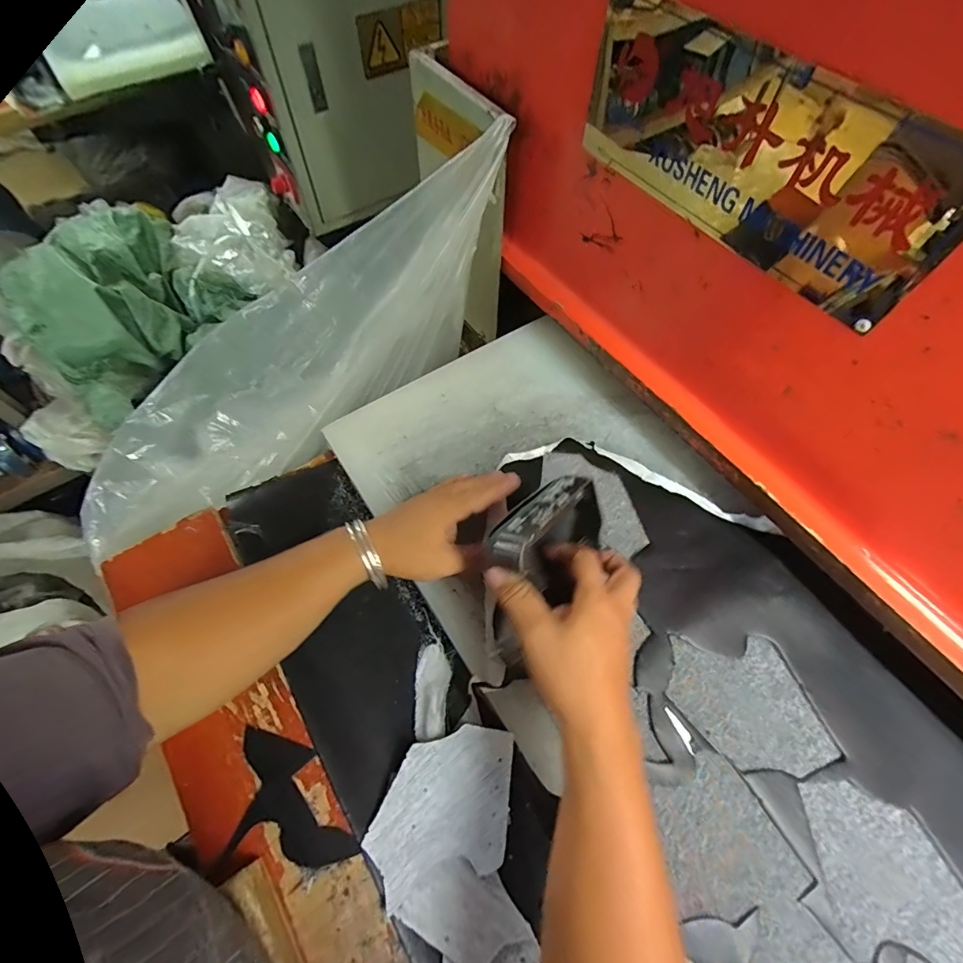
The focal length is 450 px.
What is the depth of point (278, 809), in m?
0.355
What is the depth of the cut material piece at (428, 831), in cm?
35.3
